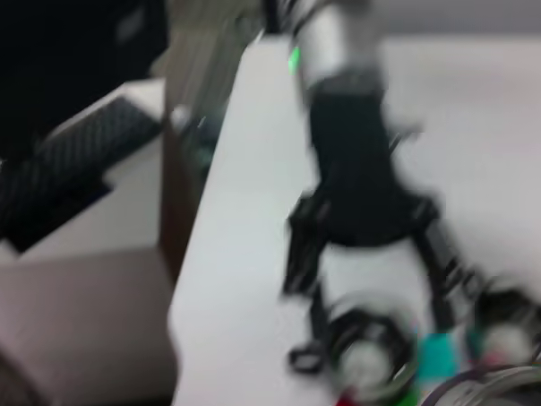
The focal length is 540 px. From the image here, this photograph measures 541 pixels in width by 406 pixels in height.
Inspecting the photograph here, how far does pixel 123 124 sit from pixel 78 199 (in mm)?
142

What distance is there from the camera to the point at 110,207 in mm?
815

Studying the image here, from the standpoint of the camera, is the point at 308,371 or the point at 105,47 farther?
the point at 105,47

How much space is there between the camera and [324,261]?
1.588 feet

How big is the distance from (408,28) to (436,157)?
0.31m

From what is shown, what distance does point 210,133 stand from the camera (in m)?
1.55

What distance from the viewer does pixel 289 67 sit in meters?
0.65

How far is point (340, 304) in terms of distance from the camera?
436mm

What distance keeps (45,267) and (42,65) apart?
0.949 ft

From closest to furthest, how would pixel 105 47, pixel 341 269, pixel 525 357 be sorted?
pixel 525 357 < pixel 341 269 < pixel 105 47

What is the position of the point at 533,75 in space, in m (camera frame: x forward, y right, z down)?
(0.595, 0.287, -0.139)

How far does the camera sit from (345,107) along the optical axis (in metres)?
0.35

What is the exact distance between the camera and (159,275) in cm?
85.6

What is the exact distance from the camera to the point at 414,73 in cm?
61.9

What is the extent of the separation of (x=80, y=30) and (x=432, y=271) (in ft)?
1.86

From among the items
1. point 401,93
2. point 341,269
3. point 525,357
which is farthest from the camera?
point 401,93

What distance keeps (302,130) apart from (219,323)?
231 millimetres

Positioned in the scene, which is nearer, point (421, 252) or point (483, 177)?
point (421, 252)

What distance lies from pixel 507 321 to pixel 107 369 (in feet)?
2.91

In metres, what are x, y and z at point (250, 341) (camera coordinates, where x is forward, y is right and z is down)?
(0.445, -0.016, 0.113)

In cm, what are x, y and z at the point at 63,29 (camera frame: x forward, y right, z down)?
(68.7, -25.7, -21.6)

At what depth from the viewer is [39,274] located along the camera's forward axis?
0.81m

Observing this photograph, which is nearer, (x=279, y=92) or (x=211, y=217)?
(x=211, y=217)
